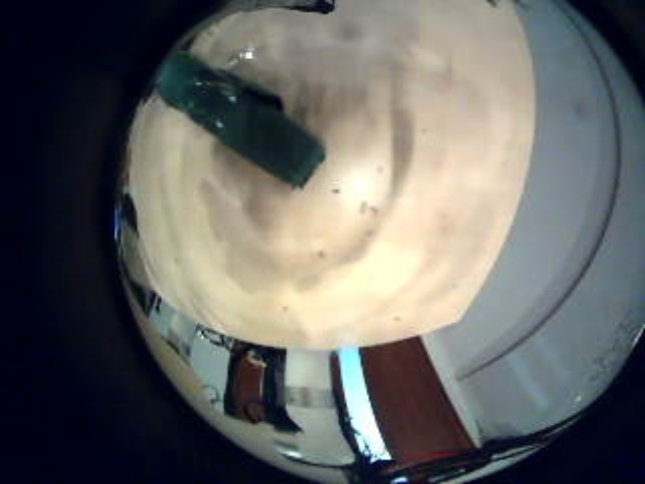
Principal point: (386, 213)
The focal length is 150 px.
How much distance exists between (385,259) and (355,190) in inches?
2.98

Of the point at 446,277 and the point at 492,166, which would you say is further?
the point at 446,277

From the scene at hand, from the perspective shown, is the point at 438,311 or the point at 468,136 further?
the point at 438,311

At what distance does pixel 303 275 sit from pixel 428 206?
13.8cm

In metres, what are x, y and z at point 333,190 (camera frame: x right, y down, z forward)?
(-0.041, -0.017, 0.108)

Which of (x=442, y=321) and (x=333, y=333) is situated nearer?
(x=333, y=333)

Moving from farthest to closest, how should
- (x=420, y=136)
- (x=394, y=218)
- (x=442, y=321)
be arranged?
(x=442, y=321) > (x=394, y=218) > (x=420, y=136)

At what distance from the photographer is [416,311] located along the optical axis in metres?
0.209

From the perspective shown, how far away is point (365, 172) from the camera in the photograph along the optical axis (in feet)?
0.359

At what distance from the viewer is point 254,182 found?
0.292 feet

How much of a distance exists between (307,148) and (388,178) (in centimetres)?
6.2

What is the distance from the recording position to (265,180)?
3.59 inches

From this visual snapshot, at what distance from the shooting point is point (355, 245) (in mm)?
132

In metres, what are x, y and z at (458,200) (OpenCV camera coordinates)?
(0.071, -0.012, 0.143)

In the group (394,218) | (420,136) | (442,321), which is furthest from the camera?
(442,321)

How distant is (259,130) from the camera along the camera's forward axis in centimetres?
6.2

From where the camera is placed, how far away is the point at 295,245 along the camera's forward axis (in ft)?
0.382

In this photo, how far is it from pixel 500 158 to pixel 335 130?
168 mm

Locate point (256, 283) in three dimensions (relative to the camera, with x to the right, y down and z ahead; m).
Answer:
(-0.141, 0.076, 0.120)

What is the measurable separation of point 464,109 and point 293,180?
0.146m

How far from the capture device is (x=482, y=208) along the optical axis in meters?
0.158

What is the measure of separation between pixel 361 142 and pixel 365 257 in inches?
3.96

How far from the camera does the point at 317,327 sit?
0.171m
